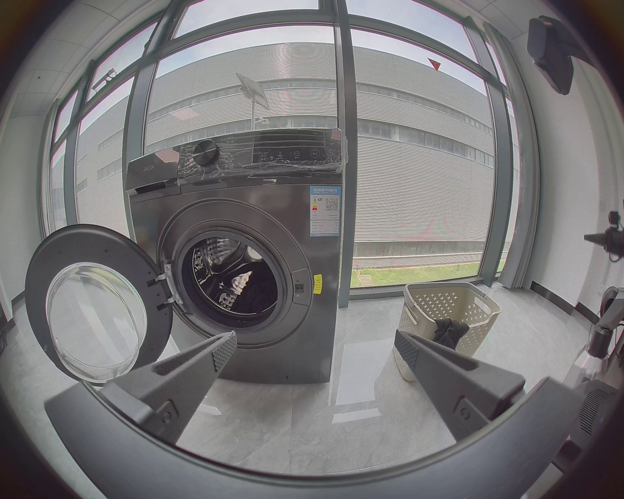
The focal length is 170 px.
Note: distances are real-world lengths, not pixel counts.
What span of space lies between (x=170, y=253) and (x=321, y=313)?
17.92 inches

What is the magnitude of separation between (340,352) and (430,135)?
1434 millimetres

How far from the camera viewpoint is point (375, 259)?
1124 millimetres

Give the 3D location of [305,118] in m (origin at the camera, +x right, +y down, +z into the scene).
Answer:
(-0.030, -0.769, 0.841)

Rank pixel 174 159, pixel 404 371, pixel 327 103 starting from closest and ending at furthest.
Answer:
pixel 174 159 → pixel 404 371 → pixel 327 103

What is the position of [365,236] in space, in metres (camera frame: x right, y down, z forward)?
(0.349, -0.079, 1.050)

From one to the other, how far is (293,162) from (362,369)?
2.651ft

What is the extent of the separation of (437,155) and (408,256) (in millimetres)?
756

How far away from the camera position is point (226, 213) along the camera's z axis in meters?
0.360

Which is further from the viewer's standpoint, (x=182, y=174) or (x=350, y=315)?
(x=350, y=315)

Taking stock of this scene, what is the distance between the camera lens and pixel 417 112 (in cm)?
79.5

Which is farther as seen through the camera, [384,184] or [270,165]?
[384,184]

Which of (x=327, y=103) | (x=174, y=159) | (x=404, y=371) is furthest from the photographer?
(x=327, y=103)

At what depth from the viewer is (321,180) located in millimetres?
339

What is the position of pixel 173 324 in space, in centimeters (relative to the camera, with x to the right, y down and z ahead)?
(-47.7, 26.0, 45.2)

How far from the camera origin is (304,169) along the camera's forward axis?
327mm

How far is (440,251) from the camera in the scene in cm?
113.4

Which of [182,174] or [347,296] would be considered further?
[347,296]

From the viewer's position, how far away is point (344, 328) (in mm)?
882

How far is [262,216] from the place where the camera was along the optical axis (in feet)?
1.187

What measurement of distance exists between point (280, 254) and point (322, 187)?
0.181 metres

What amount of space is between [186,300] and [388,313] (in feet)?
3.508

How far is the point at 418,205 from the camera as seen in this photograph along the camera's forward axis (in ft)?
3.281
